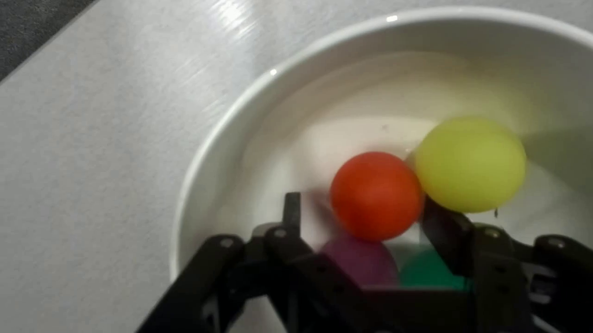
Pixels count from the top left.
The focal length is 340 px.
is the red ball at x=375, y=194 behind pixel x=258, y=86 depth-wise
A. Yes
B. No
A
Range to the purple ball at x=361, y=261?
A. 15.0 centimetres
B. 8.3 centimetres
A
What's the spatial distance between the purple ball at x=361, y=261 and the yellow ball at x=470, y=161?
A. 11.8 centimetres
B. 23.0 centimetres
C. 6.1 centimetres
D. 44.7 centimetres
C
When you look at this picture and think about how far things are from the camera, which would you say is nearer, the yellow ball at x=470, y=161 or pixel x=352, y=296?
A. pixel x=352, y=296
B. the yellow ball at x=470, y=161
A
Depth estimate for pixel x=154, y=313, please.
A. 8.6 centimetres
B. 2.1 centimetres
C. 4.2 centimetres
A
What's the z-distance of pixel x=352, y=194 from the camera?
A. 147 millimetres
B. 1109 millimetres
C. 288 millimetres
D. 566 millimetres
A
